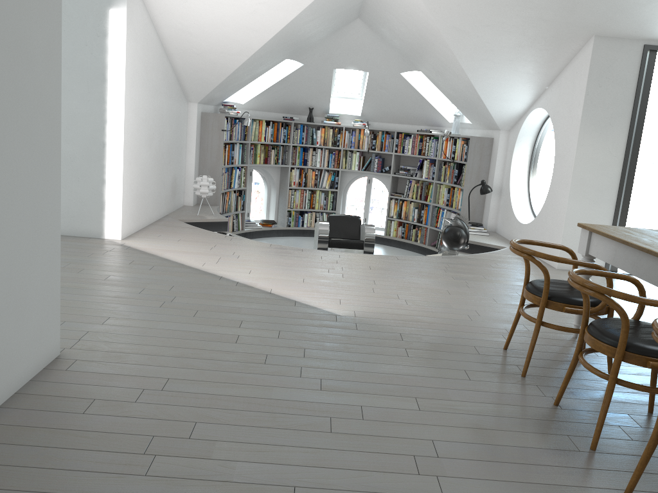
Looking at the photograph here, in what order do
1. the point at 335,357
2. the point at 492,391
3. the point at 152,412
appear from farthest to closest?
the point at 335,357
the point at 492,391
the point at 152,412

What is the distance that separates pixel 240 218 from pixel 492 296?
5.50 metres

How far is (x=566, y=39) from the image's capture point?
5.90 m

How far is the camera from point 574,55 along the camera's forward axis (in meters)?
6.17

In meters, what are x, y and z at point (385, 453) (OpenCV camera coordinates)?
(0.23, 0.92, 2.33)

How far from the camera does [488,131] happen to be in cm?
869

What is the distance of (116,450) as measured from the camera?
7.17ft

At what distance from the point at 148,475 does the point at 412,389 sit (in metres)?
1.40

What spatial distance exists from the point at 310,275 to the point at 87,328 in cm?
210

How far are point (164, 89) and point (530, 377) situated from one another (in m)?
5.38

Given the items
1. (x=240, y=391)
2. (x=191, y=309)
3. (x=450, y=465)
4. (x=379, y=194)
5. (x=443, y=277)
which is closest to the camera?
(x=450, y=465)

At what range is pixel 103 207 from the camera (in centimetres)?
568

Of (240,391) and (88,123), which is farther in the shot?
(88,123)

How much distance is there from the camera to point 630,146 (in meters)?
5.97

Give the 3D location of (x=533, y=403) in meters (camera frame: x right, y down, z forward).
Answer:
(1.04, 0.89, 2.90)

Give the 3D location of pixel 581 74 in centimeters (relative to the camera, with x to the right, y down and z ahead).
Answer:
(266, -164, 601)

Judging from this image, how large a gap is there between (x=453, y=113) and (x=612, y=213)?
3822 mm

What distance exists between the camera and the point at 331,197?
10374 mm

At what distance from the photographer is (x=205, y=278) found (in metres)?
4.64

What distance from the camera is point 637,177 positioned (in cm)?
1996

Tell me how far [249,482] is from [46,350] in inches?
54.6
